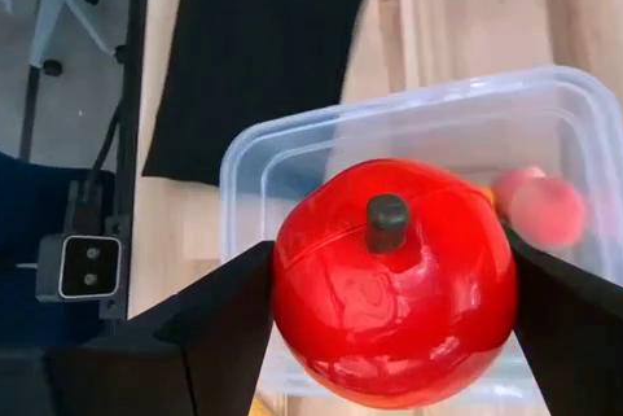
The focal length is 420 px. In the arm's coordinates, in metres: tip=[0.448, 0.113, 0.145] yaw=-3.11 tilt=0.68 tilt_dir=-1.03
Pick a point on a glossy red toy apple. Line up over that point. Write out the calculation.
Glossy red toy apple: pixel (391, 276)
Going straight down, the gripper lands at: (393, 258)
Offset right in the picture ≈ 0.008 m
Offset up in the picture ≈ -0.005 m
Picture right, in the arm's axes = (cos(yaw), sin(yaw)) = (cos(-3.11), sin(-3.11)) = (-1.000, -0.032)
Picture up, in the arm's axes = (-sin(yaw), cos(yaw)) = (0.032, -1.000)
Move = offset right × picture right + offset up × picture up = 0.008 × (-1.000, -0.032) + (-0.005) × (0.032, -1.000) = (-0.008, 0.005) m
Target = tip + move = (0.448, 0.113) + (-0.008, 0.005) = (0.440, 0.118) m
Length of the move = √((-0.008)² + 0.005²) = 0.009 m
Lined up already (within 0.02 m)? 0.009 < 0.02, so yes
